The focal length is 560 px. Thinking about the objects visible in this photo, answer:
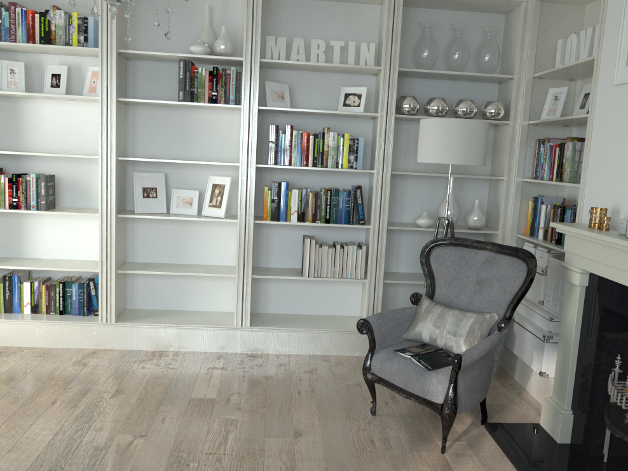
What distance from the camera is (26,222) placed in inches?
170

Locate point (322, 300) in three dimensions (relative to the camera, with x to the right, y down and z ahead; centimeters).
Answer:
(7, 53, 457)

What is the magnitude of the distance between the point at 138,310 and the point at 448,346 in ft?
8.22

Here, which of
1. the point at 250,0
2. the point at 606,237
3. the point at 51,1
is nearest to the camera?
the point at 51,1

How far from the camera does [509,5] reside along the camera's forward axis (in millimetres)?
4086

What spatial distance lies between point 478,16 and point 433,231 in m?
1.69

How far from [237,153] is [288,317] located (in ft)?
4.41

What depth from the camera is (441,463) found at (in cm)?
279

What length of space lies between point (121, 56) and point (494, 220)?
304cm

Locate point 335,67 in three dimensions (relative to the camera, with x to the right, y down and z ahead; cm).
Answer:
(16, -120, 403)

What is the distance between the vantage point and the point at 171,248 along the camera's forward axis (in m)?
4.43

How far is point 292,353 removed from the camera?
4208 mm

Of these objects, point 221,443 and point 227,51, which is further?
point 227,51

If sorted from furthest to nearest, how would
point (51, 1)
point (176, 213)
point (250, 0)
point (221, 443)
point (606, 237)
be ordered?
point (176, 213)
point (250, 0)
point (221, 443)
point (606, 237)
point (51, 1)

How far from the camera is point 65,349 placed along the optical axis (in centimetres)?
407

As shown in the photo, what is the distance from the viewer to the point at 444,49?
434 centimetres

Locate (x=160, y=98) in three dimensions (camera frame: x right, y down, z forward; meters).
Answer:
(-1.16, -1.03, 4.26)

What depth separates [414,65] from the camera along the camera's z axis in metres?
4.34

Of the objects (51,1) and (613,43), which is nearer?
(51,1)

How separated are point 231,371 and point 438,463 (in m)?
1.57

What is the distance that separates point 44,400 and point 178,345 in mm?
1056

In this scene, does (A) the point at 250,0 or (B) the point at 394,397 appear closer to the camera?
(B) the point at 394,397

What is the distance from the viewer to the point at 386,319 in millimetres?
3291
